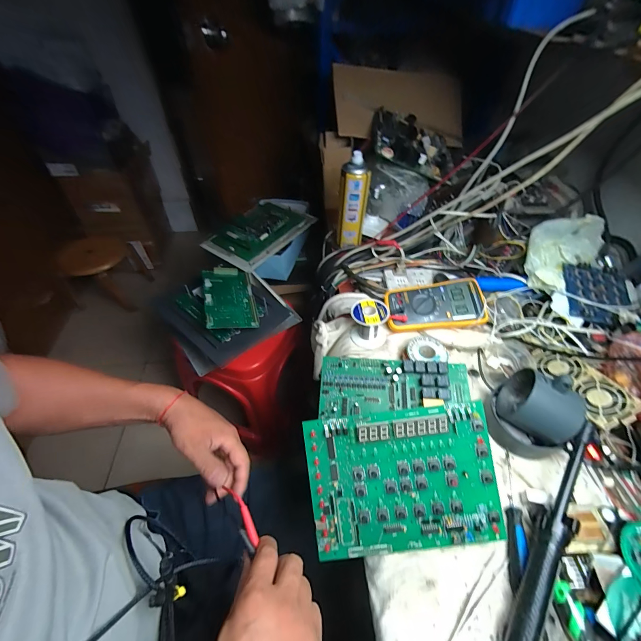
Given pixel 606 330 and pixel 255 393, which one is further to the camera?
pixel 255 393

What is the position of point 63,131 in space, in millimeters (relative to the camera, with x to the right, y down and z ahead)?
(-913, -672, 1112)

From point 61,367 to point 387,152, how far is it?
74.4 centimetres

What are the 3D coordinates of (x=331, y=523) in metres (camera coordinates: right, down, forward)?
(0.013, 0.241, 0.372)

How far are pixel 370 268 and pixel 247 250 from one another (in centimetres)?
38.7

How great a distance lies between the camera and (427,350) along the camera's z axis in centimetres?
53.5

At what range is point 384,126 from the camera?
0.789 m

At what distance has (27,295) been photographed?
1.199m

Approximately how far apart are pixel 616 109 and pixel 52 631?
0.797 m

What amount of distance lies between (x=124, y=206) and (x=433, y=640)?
1661 mm

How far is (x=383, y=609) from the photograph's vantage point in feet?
1.136

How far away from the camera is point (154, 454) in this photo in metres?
1.132

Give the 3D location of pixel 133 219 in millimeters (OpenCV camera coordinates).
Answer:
(-848, -457, 1417)

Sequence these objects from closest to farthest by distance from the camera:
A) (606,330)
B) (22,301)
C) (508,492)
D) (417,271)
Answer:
(508,492)
(606,330)
(417,271)
(22,301)

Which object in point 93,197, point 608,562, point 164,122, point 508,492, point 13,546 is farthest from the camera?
point 164,122

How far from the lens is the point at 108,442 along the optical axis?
1105mm

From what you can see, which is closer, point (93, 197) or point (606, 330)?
point (606, 330)

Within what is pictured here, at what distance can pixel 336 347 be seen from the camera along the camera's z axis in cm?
58.1

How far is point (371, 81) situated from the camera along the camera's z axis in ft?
2.711

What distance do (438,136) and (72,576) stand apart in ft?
3.531

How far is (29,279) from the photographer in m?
1.202

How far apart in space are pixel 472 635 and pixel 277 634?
0.216 m
